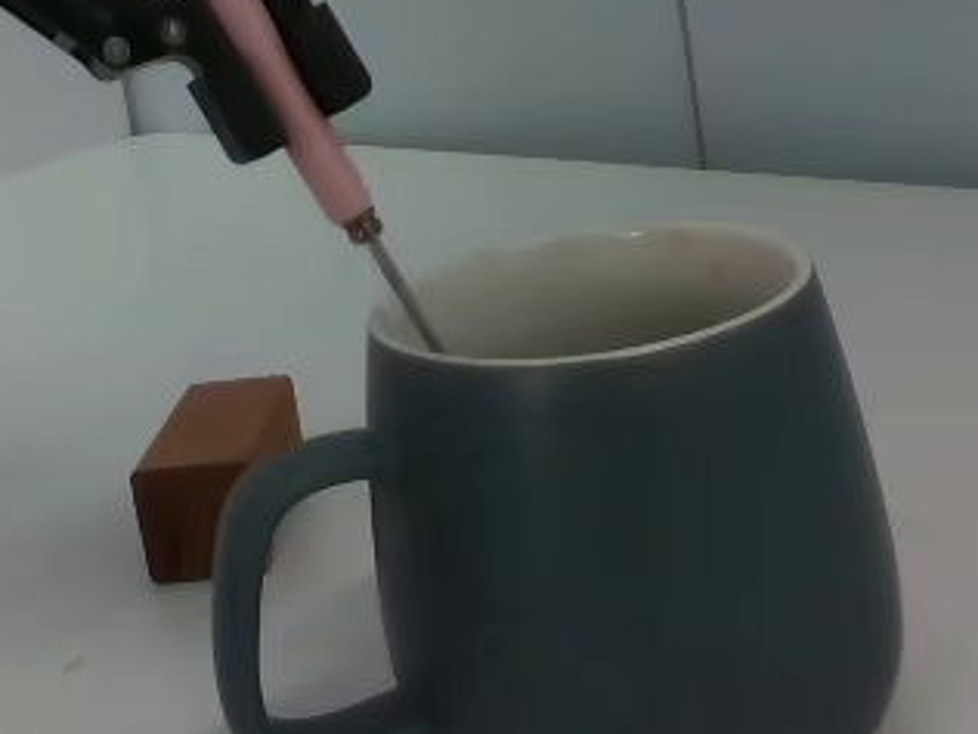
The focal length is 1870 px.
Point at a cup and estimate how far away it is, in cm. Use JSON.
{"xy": [632, 580], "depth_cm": 31.8}
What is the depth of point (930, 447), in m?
0.477
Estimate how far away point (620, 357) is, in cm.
31.4
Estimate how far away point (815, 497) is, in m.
0.325
